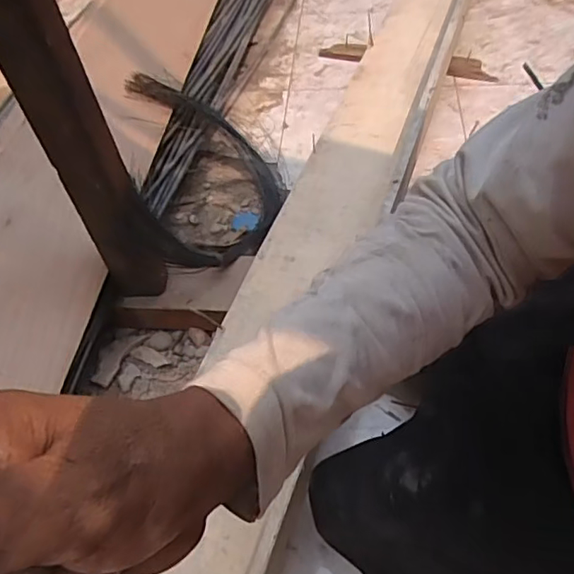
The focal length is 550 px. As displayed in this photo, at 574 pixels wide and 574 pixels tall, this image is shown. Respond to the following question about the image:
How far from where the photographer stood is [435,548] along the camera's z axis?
0.508 meters

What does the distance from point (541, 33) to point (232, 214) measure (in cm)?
98.6

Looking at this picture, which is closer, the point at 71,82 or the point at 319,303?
the point at 319,303

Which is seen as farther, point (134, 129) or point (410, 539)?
point (134, 129)

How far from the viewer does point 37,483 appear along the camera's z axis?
150 millimetres

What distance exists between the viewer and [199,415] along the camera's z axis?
20.7 centimetres

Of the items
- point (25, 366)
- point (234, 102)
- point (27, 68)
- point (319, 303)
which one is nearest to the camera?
point (319, 303)

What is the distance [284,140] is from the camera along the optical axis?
120.3cm

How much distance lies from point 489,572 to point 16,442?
46.4 centimetres

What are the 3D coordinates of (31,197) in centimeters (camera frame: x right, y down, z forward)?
(-36.3, -12.6, 80.2)

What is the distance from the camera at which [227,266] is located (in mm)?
902

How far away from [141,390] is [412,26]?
112.0cm

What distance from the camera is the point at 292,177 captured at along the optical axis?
1.147m

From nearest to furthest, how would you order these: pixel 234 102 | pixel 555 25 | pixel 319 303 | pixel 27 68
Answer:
pixel 319 303
pixel 27 68
pixel 234 102
pixel 555 25

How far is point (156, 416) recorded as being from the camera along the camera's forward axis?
190 mm

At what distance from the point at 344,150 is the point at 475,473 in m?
0.707

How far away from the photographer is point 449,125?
1182 mm

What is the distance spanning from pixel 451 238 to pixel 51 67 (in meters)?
0.498

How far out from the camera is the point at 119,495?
15.9cm

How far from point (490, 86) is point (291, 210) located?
0.676m

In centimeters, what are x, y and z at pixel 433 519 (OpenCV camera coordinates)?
(14.2, 22.6, 52.0)

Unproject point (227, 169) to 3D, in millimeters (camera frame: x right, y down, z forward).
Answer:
(-124, -249, 1181)

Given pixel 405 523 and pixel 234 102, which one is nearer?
pixel 405 523
